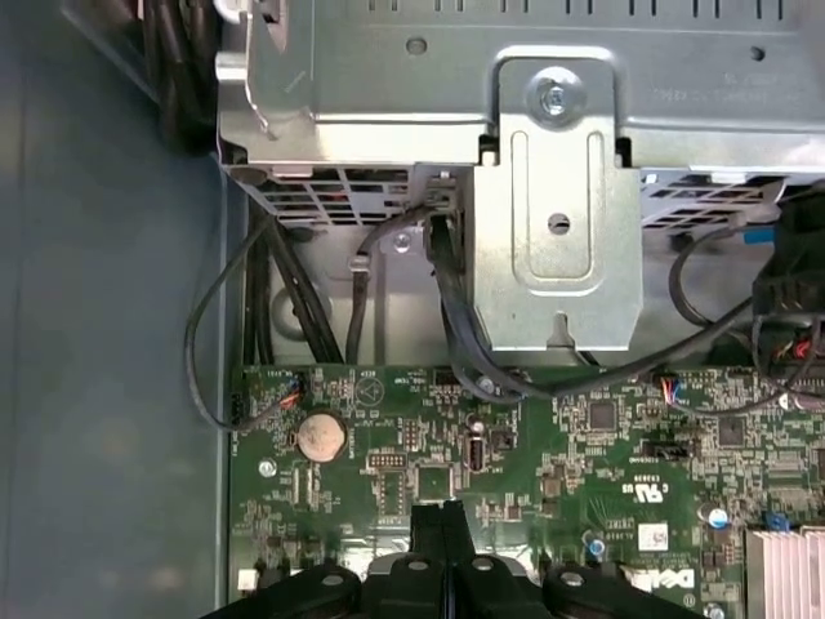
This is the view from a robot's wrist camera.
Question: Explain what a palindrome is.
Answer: A palindrome is a word or phrase that reads the same forwards and backwards, such as "level".

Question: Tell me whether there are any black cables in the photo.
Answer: Yes, several black cables run between the metal housing and the circuit board.

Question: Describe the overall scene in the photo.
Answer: The photo looks down into an open computer case, with a silver sheet-metal housing at the top and a green circuit board below it. Dark cables run between them, and a plain blue-grey surface fills the left side. The black parts of a gripper reach in from the bottom edge.

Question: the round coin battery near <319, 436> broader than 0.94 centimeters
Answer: yes

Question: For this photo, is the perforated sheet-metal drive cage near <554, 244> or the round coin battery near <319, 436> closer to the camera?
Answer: the perforated sheet-metal drive cage

